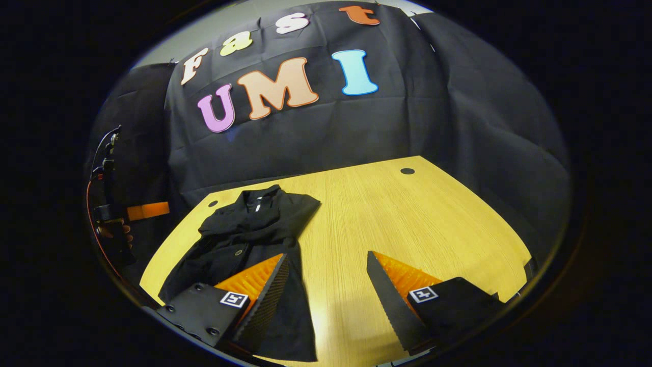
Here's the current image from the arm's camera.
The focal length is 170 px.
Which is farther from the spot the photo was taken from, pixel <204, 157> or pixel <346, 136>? Pixel <204, 157>.
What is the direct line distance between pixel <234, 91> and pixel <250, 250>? About 875 mm.
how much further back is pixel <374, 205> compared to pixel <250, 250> About 58 mm.
